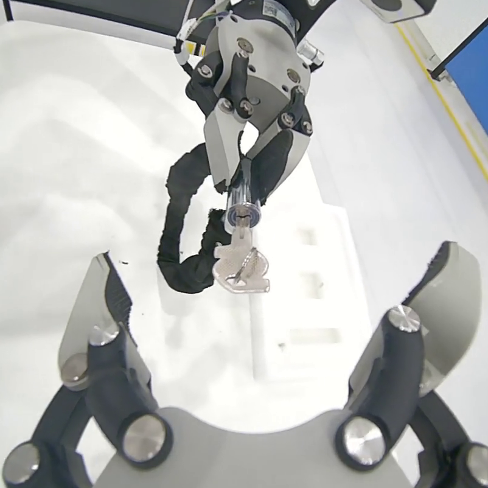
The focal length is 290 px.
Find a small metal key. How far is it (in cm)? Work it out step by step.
Pixel: (240, 267)
Edges: (237, 223), (241, 292)
Size in pixels = sqrt((241 - 237)**2 + (292 - 223)**2) = 69 px
Physical size ~ 3.7 cm
Depth = focal length * physical size / size in pixels = 290 * 3.7 / 69 = 15.6 cm
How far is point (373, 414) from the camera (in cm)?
6.3
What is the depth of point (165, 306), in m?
0.41
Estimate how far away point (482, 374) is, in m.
1.47
